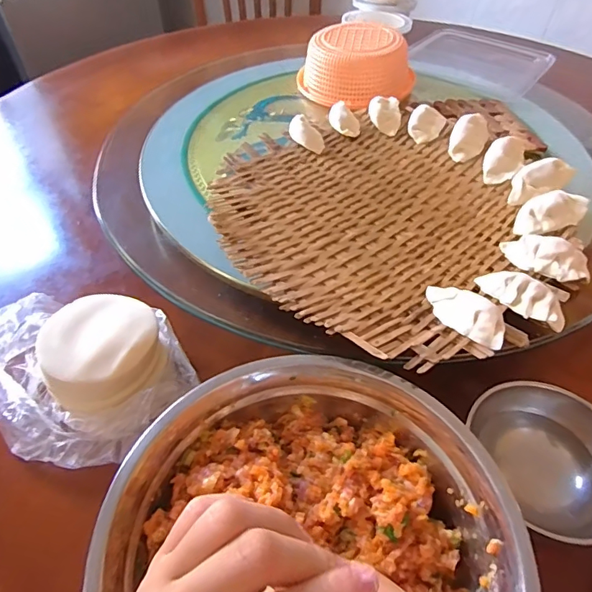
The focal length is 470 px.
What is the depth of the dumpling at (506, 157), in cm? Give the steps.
Edges: (503, 137), (502, 183)
Actual size ≈ 5.2 cm
Apparent size = √((503 − 502)² + (183 − 137)²) = 46 px
Depth = focal length × actual size / apparent size = 470 × 5.2 / 46 = 53.1 cm
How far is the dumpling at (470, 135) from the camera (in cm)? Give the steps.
Edges: (466, 114), (466, 162)
Actual size ≈ 5.7 cm
Apparent size = 162 − 114 = 48 px
Depth = focal length × actual size / apparent size = 470 × 5.7 / 48 = 55.8 cm
